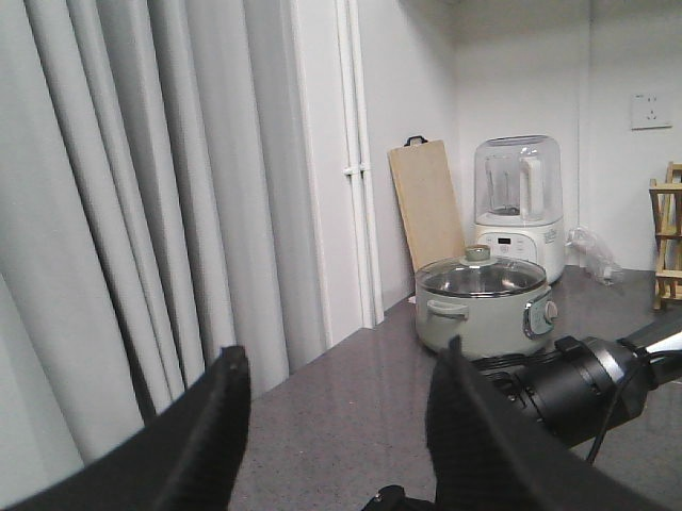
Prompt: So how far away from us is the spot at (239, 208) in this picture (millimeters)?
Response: 904 mm

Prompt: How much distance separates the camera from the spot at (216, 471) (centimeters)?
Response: 8.8 cm

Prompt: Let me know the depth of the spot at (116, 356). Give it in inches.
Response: 28.3 in

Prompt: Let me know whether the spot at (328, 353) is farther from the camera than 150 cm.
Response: No

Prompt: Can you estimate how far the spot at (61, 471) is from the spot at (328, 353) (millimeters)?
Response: 519 mm

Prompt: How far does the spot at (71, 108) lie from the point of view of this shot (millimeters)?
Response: 652 mm

